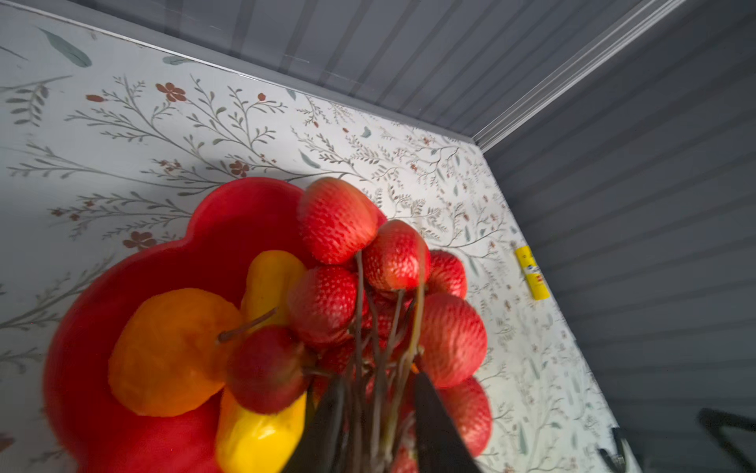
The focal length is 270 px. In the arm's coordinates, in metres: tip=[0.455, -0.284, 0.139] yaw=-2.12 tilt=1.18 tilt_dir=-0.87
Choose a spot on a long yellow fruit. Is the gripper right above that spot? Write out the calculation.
Long yellow fruit: pixel (256, 440)
Going straight down, the gripper lands at: (267, 406)
Error right in the image ≈ -0.017 m
Error up in the image ≈ -0.016 m
Image right, in the arm's axes = (cos(yaw), sin(yaw)) = (cos(-2.12), sin(-2.12)) = (-0.522, -0.853)
Image up, in the arm's axes = (-sin(yaw), cos(yaw)) = (0.853, -0.522)
Move = error right × image right + error up × image up = -0.017 × (-0.522, -0.853) + (-0.016) × (0.853, -0.522) = (-0.005, 0.023) m
New position = tip + move = (0.455, -0.284) + (-0.005, 0.023) = (0.450, -0.261) m
Distance to move = √((-0.005)² + 0.023²) = 0.024 m
Lined up (within 0.02 m)? 0.024 ≥ 0.02, so no
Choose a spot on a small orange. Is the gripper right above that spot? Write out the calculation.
Small orange: pixel (166, 367)
Going straight down, the gripper lands at: (267, 406)
Error right in the image ≈ -0.062 m
Error up in the image ≈ 0.009 m
Image right, in the arm's axes = (cos(yaw), sin(yaw)) = (cos(-2.12), sin(-2.12)) = (-0.522, -0.853)
Image up, in the arm's axes = (-sin(yaw), cos(yaw)) = (0.853, -0.522)
Move = error right × image right + error up × image up = -0.062 × (-0.522, -0.853) + 0.009 × (0.853, -0.522) = (0.040, 0.048) m
New position = tip + move = (0.455, -0.284) + (0.040, 0.048) = (0.495, -0.236) m
Distance to move = √(0.040² + 0.048²) = 0.062 m
Lined up (within 0.02 m)? 0.062 ≥ 0.02, so no
